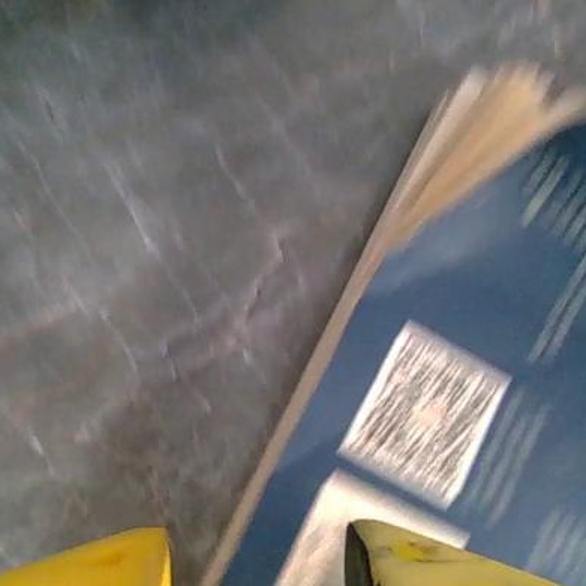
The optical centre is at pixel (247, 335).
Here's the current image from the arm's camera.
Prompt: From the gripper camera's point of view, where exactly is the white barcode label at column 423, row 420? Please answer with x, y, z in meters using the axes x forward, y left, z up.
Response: 0.121, -0.036, -0.017

